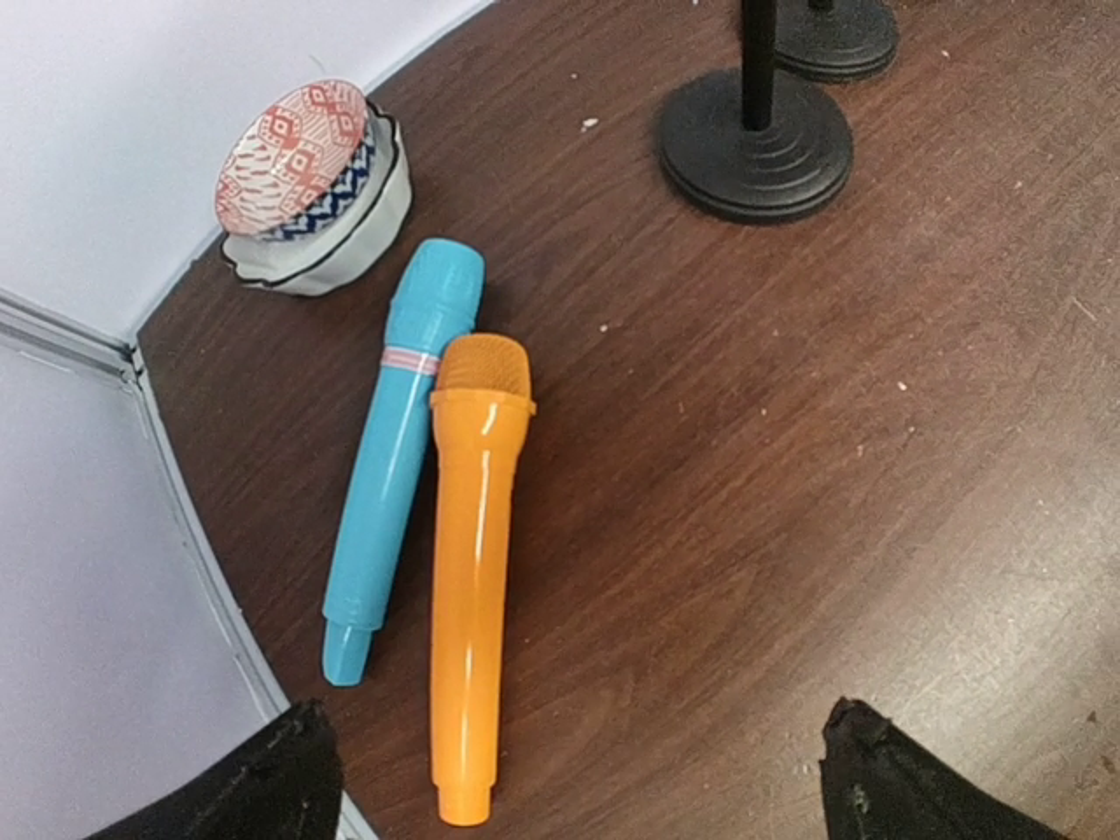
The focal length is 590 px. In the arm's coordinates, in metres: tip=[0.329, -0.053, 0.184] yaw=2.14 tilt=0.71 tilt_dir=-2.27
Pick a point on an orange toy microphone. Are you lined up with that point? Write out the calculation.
Orange toy microphone: pixel (483, 406)
Going straight down, the gripper lands at: (674, 645)
Error right in the image ≈ -0.077 m
Error up in the image ≈ 0.104 m
Image right, in the arm's axes = (cos(yaw), sin(yaw)) = (cos(2.14), sin(2.14)) = (-0.539, 0.842)
Image up, in the arm's axes = (-sin(yaw), cos(yaw)) = (-0.842, -0.539)
Move = error right · image right + error up · image up = -0.077 · (-0.539, 0.842) + 0.104 · (-0.842, -0.539) = (-0.046, -0.121) m
Goal = tip + move = (0.329, -0.053) + (-0.046, -0.121) = (0.283, -0.174) m
Length of the move = √((-0.046)² + (-0.121)²) = 0.129 m
Lined up (within 0.02 m)? 0.129 ≥ 0.02, so no
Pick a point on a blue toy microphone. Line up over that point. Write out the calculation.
Blue toy microphone: pixel (438, 298)
Going straight down, the gripper lands at: (674, 645)
Error right in the image ≈ -0.107 m
Error up in the image ≈ 0.163 m
Image right, in the arm's axes = (cos(yaw), sin(yaw)) = (cos(2.14), sin(2.14)) = (-0.539, 0.842)
Image up, in the arm's axes = (-sin(yaw), cos(yaw)) = (-0.842, -0.539)
Move = error right · image right + error up · image up = -0.107 · (-0.539, 0.842) + 0.163 · (-0.842, -0.539) = (-0.080, -0.178) m
Goal = tip + move = (0.329, -0.053) + (-0.080, -0.178) = (0.249, -0.231) m
Length of the move = √((-0.080)² + (-0.178)²) = 0.195 m
Lined up to begin with (within 0.02 m)? 0.195 ≥ 0.02, so no
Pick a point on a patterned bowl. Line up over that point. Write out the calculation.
Patterned bowl: pixel (305, 147)
Going straight down, the gripper lands at: (674, 645)
Error right in the image ≈ -0.230 m
Error up in the image ≈ 0.305 m
Image right, in the arm's axes = (cos(yaw), sin(yaw)) = (cos(2.14), sin(2.14)) = (-0.539, 0.842)
Image up, in the arm's axes = (-sin(yaw), cos(yaw)) = (-0.842, -0.539)
Move = error right · image right + error up · image up = -0.230 · (-0.539, 0.842) + 0.305 · (-0.842, -0.539) = (-0.133, -0.358) m
Goal = tip + move = (0.329, -0.053) + (-0.133, -0.358) = (0.196, -0.411) m
Length of the move = √((-0.133)² + (-0.358)²) = 0.382 m
Lined up to begin with (within 0.02 m)? 0.382 ≥ 0.02, so no
